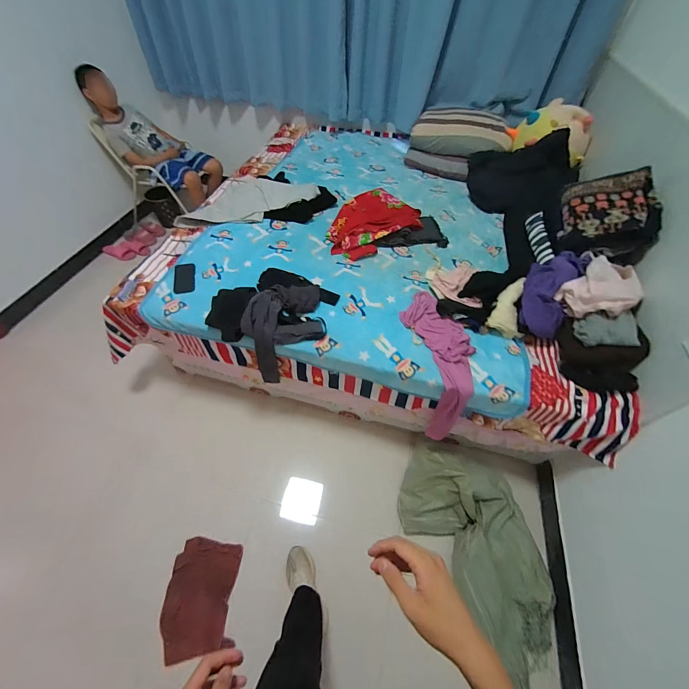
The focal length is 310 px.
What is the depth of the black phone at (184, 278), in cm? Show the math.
Opposite edges: (184, 264), (184, 293)
Physical size across the line of sight ≈ 12.7 cm
Size in the image = 293 - 264 = 29 px
Distance from the camera = focal length · physical size / size in the image = 310 · 12.7 / 29 = 135.8 cm
